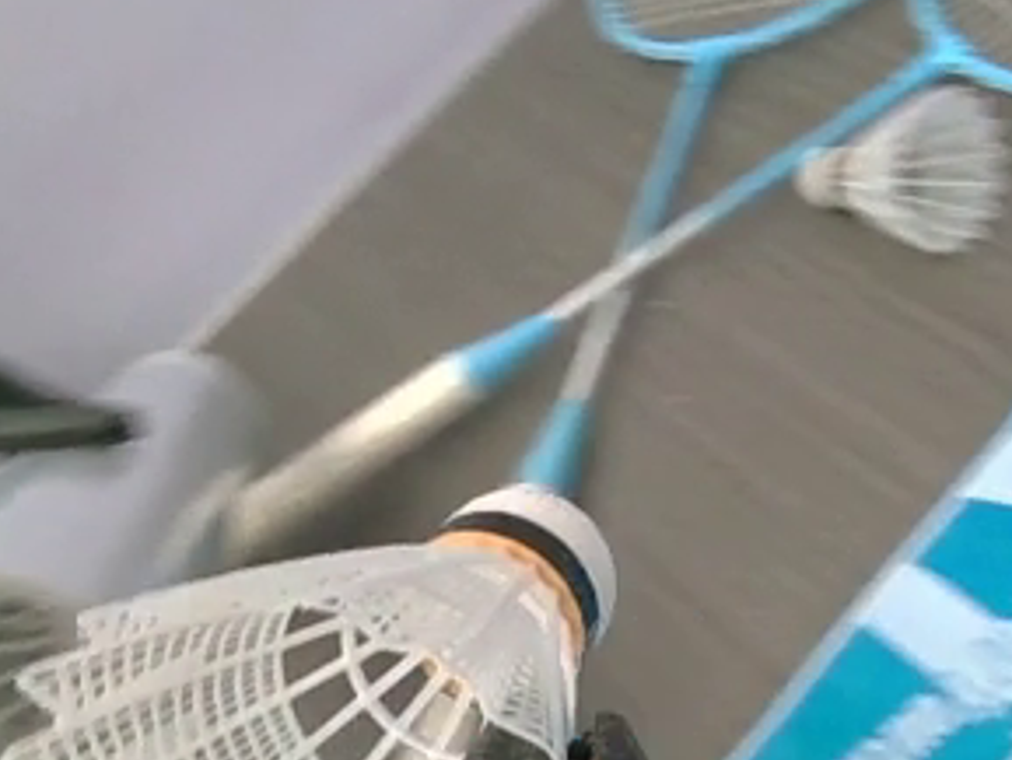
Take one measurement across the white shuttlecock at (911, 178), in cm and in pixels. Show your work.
Physical span: about 5.8 cm
Edge pixels: (880, 121), (951, 249)
Span in pixels = sqrt((951 - 880)^2 + (249 - 121)^2) = 146 px
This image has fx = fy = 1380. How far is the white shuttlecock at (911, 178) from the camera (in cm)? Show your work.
Distance from the camera = focal length * physical span / span in pixels = 1380 * 5.8 / 146 = 54.8 cm
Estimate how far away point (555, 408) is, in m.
0.62
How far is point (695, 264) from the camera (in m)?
0.62
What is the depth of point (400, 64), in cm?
83.8
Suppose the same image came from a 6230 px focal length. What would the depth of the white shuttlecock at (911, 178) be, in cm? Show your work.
Distance from the camera = focal length * physical span / span in pixels = 6230 * 5.8 / 146 = 247.5 cm
